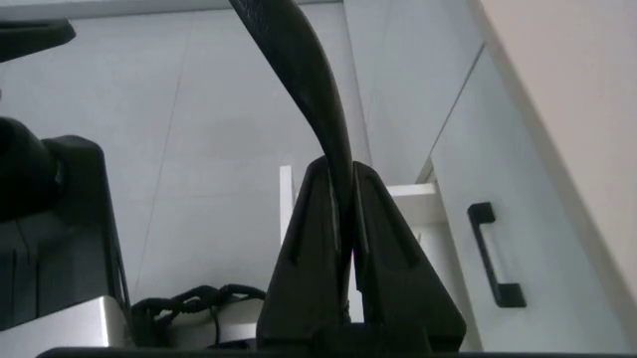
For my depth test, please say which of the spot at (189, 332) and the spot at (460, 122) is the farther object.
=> The spot at (189, 332)
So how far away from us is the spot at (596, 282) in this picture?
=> 21.4 centimeters
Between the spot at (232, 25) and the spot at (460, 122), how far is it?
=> 147.8 centimeters
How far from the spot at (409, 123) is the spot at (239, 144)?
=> 79.4 centimeters
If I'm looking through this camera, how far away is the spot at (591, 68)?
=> 28.0 centimeters
